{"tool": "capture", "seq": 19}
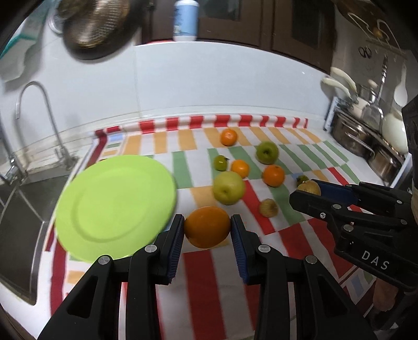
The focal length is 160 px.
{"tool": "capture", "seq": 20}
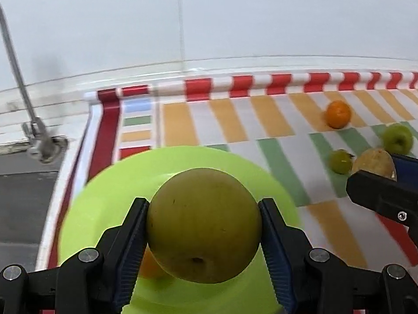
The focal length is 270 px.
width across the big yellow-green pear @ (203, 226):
5 cm
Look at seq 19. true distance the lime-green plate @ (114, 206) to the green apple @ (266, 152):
30 cm
